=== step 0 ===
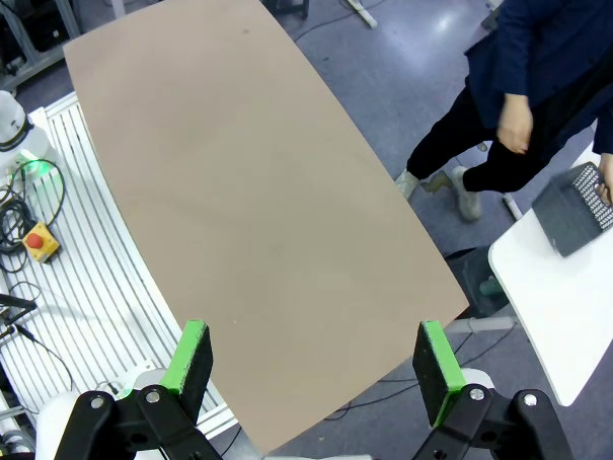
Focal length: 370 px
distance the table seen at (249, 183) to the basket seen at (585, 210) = 110 centimeters
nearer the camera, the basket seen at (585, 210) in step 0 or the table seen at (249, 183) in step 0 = the table
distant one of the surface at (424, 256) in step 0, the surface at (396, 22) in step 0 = the surface at (396, 22) in step 0
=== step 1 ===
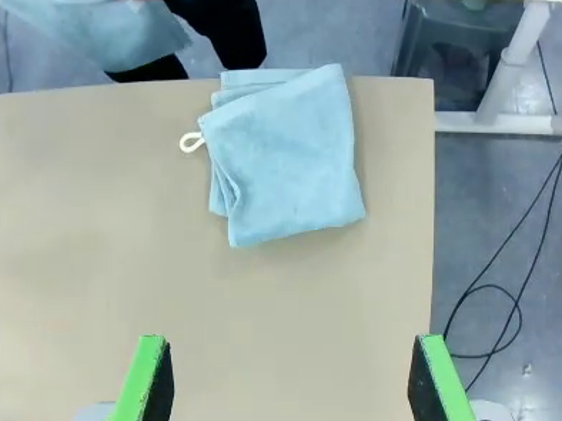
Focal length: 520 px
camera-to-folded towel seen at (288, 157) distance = 57 centimeters
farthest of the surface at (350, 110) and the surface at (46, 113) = the surface at (46, 113)
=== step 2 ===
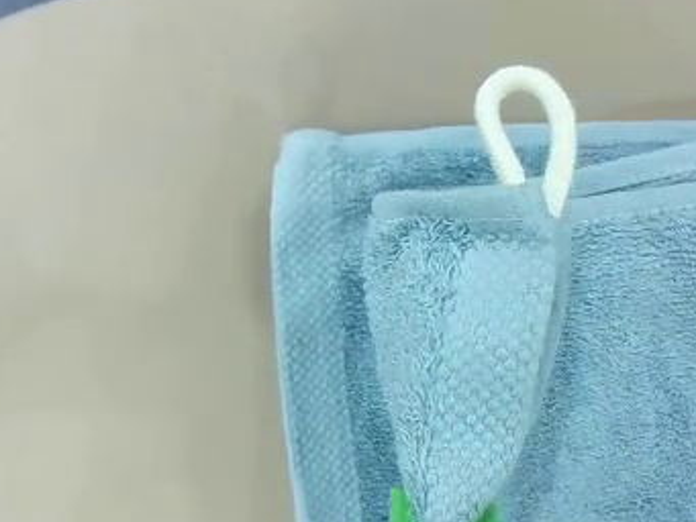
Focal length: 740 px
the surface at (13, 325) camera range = 23 centimeters
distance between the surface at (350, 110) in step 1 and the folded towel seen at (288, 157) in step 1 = 9 centimeters
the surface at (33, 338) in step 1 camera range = 62 centimeters
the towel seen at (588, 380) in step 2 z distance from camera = 19 centimeters
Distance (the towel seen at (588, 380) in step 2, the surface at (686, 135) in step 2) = 8 centimeters
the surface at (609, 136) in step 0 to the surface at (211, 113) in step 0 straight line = 116 centimeters
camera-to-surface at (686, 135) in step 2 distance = 19 centimeters
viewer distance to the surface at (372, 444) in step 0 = 153 centimeters
